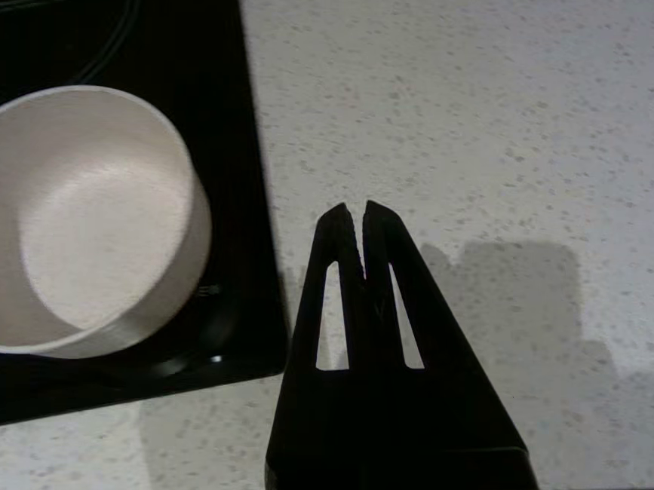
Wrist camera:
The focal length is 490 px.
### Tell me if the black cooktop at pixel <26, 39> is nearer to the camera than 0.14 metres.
No

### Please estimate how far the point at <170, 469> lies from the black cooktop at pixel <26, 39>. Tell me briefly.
Looks like 0.273 metres.

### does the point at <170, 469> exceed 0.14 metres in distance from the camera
Yes

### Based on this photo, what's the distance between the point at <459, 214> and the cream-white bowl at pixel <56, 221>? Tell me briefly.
Estimated: 0.204 metres.

